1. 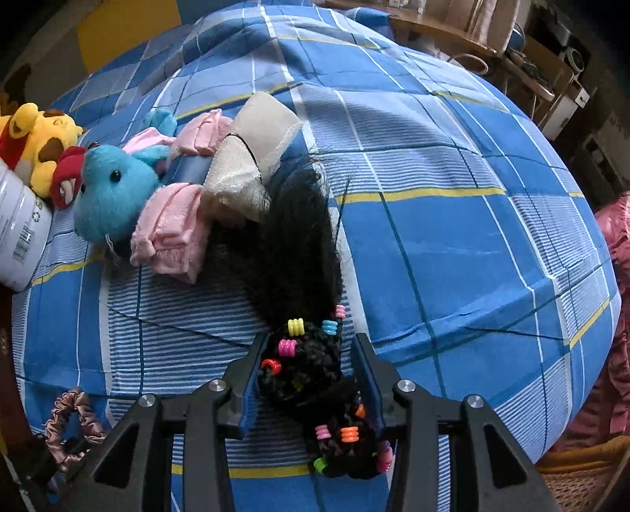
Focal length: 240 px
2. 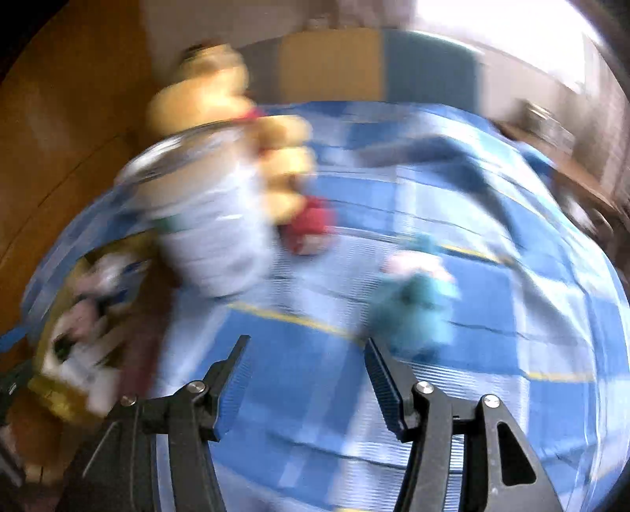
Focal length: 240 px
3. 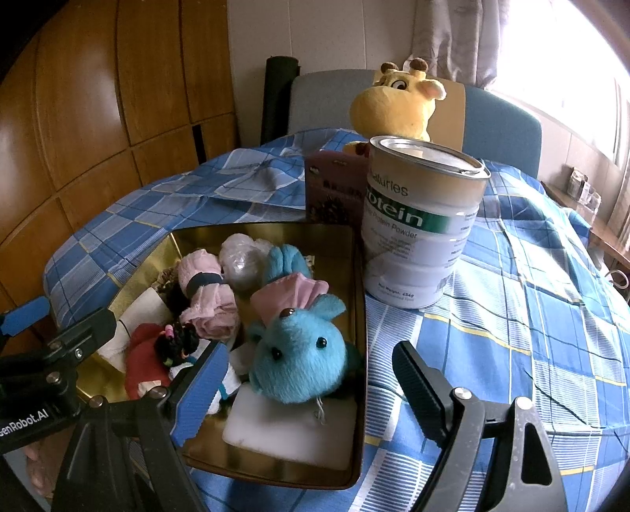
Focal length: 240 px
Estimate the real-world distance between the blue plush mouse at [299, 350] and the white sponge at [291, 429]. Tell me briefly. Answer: Looks like 67 mm.
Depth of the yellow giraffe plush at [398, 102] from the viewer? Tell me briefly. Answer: 215 mm.
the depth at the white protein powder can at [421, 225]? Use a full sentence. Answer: The camera is 192 mm from the white protein powder can at [421, 225].
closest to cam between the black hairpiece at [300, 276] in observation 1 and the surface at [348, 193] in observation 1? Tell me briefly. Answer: I'd say the black hairpiece at [300, 276] in observation 1.
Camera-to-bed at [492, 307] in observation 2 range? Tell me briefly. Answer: Somewhere near 218 mm.
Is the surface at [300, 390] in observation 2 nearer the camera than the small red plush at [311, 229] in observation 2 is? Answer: yes
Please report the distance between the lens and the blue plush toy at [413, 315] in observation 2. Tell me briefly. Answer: 179 mm or so.
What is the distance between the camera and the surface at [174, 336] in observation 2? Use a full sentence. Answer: The camera is 229 mm from the surface at [174, 336] in observation 2.
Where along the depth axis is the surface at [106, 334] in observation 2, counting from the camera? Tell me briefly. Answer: 220 mm or so.
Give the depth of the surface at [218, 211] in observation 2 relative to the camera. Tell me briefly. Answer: It's 185 mm away.
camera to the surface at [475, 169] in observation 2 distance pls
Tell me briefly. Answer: The depth is 343 mm.
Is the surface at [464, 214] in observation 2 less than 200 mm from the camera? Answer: no
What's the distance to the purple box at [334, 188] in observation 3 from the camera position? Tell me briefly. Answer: Maybe 307 mm.
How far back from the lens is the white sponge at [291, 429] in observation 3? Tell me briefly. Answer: Maybe 154 mm.
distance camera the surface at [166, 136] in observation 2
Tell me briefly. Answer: Its depth is about 213 mm.
